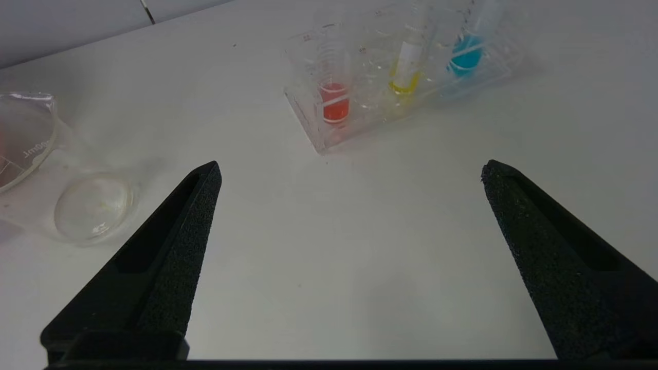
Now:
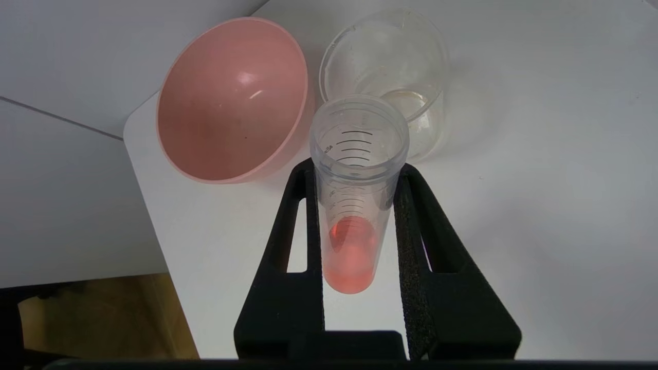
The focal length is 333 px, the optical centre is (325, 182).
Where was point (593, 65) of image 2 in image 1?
[267, 184]
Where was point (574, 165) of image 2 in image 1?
[226, 267]
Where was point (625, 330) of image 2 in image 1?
out of view
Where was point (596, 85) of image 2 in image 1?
[264, 200]
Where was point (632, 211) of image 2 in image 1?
[255, 317]
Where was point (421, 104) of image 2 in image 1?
[123, 186]
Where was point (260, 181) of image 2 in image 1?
out of view
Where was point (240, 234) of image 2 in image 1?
out of view
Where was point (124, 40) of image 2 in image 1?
out of view
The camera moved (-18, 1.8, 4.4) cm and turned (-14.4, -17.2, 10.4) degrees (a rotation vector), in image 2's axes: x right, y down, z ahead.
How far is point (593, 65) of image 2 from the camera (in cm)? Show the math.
In image 1: (267, 184)
Lens distortion: small
Corrected for the turn = (267, 184) rotated by (14.4, 17.2, -10.4) degrees = (361, 100)
Parallax in x = 361 - 593 = -232 px
Pixels from centre = 361 - 325 = 36 px
Depth = (focal length · move right - pixels from centre · move ahead) / parallax = (333 · (-18) - 36 · 4.4) / (-232) = (-5994 - 158.4) / (-232) = -6152.4 / (-232) = 26.5 cm
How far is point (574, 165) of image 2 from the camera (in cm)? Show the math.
In image 1: (226, 267)
Lens distortion: small
Corrected for the turn = (226, 267) rotated by (14.4, 17.2, -10.4) degrees = (339, 186)
Parallax in x = 339 - 574 = -235 px
Pixels from centre = 339 - 325 = 14 px
Depth = (focal length · move right - pixels from centre · move ahead) / parallax = (333 · (-18) - 14 · 4.4) / (-235) = (-5994 - 61.6) / (-235) = -6055.6 / (-235) = 25.8 cm
